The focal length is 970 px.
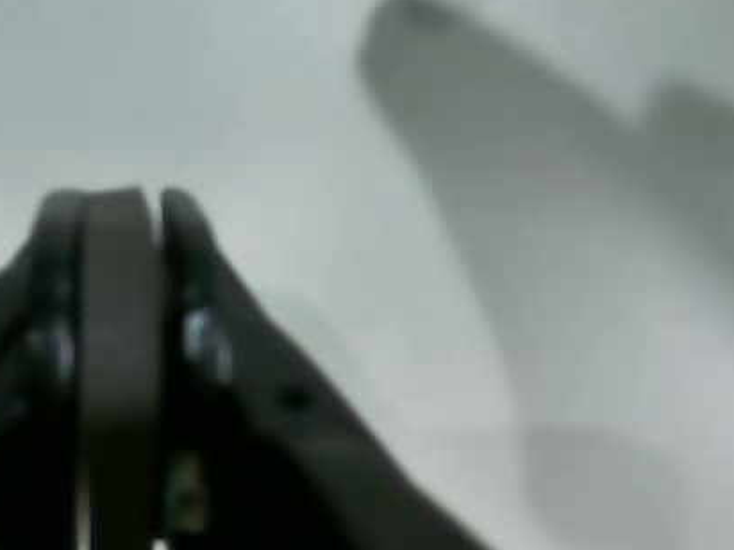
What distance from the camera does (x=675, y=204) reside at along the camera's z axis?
0.598 feet

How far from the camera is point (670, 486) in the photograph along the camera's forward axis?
0.185 metres

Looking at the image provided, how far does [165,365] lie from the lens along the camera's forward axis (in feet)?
0.310

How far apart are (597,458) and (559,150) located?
0.174 feet

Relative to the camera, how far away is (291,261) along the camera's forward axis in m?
0.170

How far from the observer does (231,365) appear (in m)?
0.089

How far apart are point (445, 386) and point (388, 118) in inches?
1.85

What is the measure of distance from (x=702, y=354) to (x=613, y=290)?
19 mm

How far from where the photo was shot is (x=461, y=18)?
0.173 meters

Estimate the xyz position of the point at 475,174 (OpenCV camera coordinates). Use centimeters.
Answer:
(1.7, -1.7, 17.5)

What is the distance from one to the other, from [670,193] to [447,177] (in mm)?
37

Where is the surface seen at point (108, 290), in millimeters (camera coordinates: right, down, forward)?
(-26, 2, 97)

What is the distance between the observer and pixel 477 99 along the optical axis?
0.572 feet

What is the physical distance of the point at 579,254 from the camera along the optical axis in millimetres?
179

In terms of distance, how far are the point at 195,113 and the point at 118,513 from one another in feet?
0.290

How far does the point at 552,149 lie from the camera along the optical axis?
0.177 meters

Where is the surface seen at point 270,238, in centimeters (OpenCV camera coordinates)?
(-1.7, -0.6, 16.9)

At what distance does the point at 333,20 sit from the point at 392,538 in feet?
0.376
